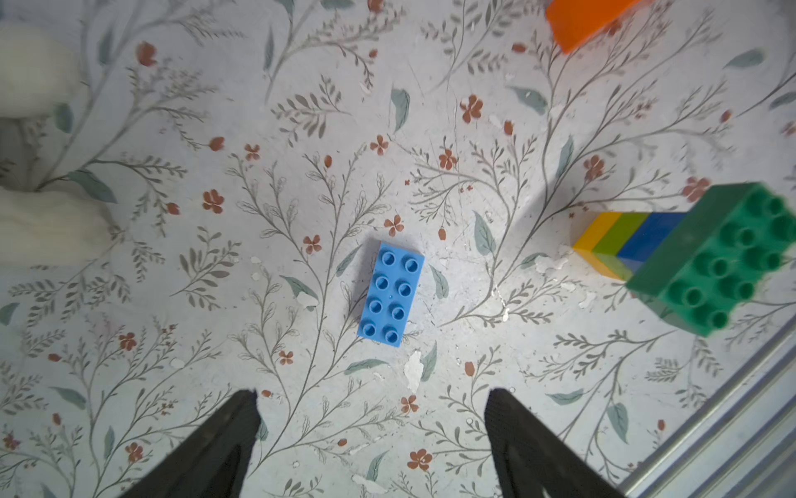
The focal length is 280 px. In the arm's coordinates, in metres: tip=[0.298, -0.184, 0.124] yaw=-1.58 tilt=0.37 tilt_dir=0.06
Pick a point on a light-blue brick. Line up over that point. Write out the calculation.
Light-blue brick: at (390, 293)
Spot straight below the gripper: (383, 309)
Error right in the image ≈ 0.005 m
Error up in the image ≈ 0.010 m
Image right, in the arm's axes = (cos(yaw), sin(yaw)) = (cos(-1.58), sin(-1.58)) = (-0.009, -1.000)
Image up, in the arm's axes = (-sin(yaw), cos(yaw)) = (1.000, -0.009)
Move = error right × image right + error up × image up = 0.005 × (-0.009, -1.000) + 0.010 × (1.000, -0.009) = (0.010, -0.005) m
New position = tip + move = (0.298, -0.184) + (0.010, -0.005) = (0.308, -0.189) m
Length of the move = √(0.010² + (-0.005)²) = 0.011 m
Lined up already (within 0.02 m)? 0.011 < 0.02, so yes
